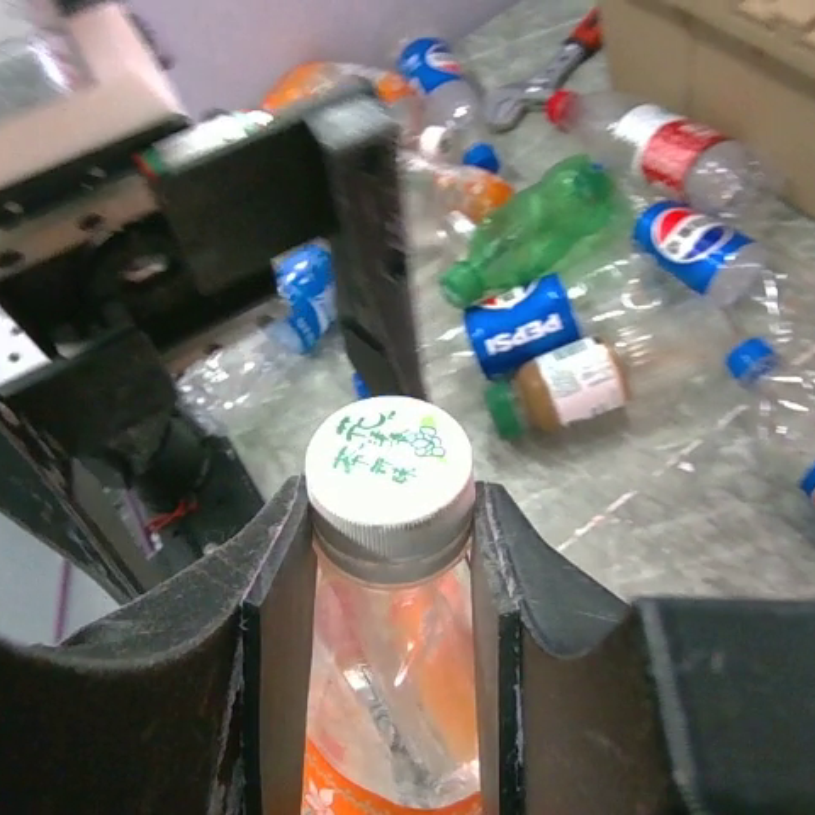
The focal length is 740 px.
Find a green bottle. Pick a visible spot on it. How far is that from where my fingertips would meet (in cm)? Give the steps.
Where the fingertips would meet: pixel (404, 497), depth ≈ 14.9 cm
Green bottle: pixel (561, 207), depth ≈ 55.2 cm
Forward = object depth - fingertip depth = 55.2 - 14.9 = 40.3 cm
Right of the fingertips ≈ 10.2 cm
Down from the fingertips ≈ -16.6 cm
Total distance = √(forward² + right² + down²) = √(40.3² + 10.2² + (-16.6)²) = 44.8 cm
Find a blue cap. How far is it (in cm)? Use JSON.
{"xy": [751, 360], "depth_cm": 47.9}
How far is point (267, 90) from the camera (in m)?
0.73
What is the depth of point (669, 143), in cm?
55.4
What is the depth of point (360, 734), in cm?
14.8
